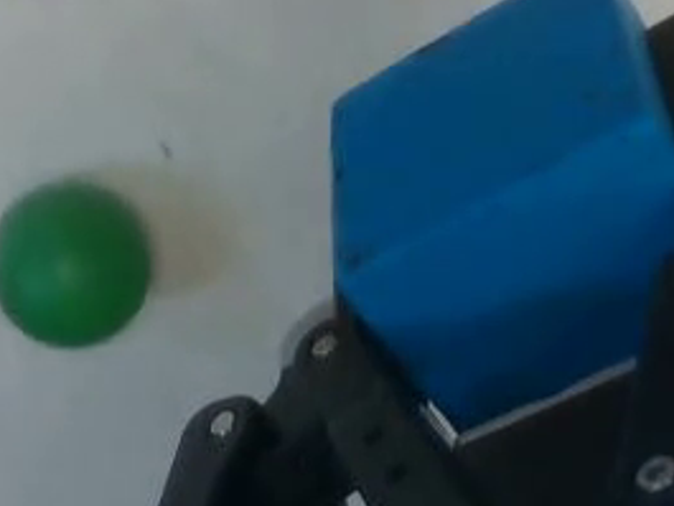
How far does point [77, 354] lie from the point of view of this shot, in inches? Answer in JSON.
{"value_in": 18.4}
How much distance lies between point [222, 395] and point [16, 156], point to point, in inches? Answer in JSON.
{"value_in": 3.9}
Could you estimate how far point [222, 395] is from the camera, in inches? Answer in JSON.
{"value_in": 18.7}
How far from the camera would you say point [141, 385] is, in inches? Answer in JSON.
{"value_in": 18.7}
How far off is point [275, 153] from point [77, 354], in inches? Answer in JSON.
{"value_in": 3.8}
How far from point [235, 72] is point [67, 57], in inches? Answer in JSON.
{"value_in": 1.7}
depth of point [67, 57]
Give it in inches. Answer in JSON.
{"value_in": 16.2}
